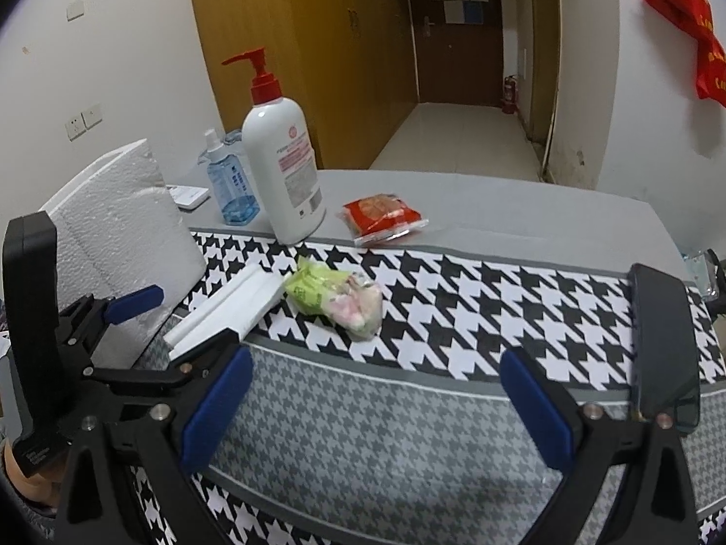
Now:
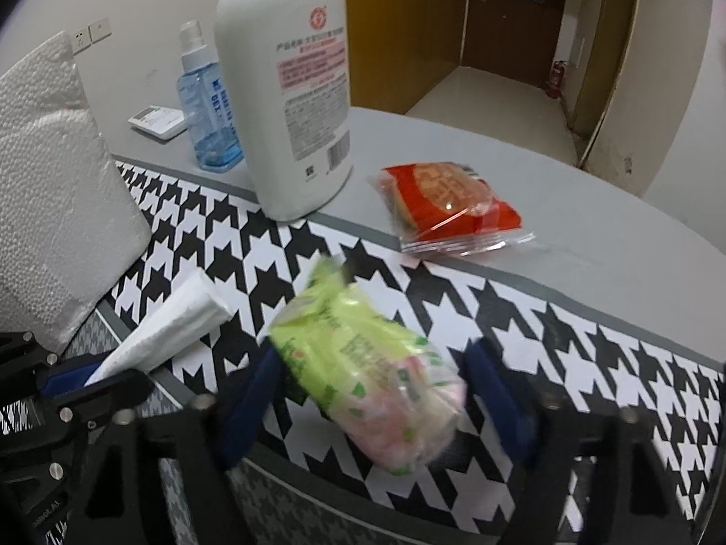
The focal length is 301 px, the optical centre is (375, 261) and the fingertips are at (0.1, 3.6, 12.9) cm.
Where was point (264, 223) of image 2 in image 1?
[279, 247]
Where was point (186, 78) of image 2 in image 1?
[212, 166]
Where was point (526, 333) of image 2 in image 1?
[430, 271]
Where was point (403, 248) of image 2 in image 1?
[355, 243]
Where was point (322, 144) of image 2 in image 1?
[306, 197]
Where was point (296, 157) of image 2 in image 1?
[294, 207]
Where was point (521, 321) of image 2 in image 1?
[427, 266]
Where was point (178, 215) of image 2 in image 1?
[221, 253]
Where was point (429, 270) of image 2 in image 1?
[373, 252]
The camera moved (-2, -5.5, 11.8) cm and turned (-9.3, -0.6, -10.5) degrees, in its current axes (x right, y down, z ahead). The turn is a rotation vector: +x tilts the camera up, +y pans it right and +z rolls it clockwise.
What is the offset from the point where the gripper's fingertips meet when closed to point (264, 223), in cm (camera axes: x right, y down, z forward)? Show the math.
Same point in image 1: (279, 247)
Lens distortion: small
Without the rotation = (279, 247) rotated by (9.3, 0.6, 10.5) degrees = (289, 180)
Disparity in y = 180 - 223 = -43 px
Pixels from centre = 180 - 261 = -81 px
Depth = (focal length * move down - pixels from centre * move ahead) / disparity = (301 * (-5.5) - (-81) * 11.8) / (-43) = (-1655.5 - (-955.8)) / (-43) = -699.7 / (-43) = 16.3 cm
Right of the camera ≈ -6.4 cm
Down from the camera ≈ -2.2 cm
From the fingertips = (right, down, depth) - fingertips = (-6.4, -2.2, 16.3) - (0.1, 3.6, 12.9) = (-6.5, -5.8, 3.4) cm
Between the fingers? no
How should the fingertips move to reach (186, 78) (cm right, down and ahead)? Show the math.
Same point in image 1: (212, 166)
Lens distortion: too large to triangulate
Depth ≈ 14.8 cm
Right of the camera ≈ -13.1 cm
Down from the camera ≈ -12.6 cm
From the fingertips = (right, down, depth) - fingertips = (-13.1, -12.6, 14.8) - (0.1, 3.6, 12.9) = (-13.2, -16.2, 1.9) cm
Between the fingers? no
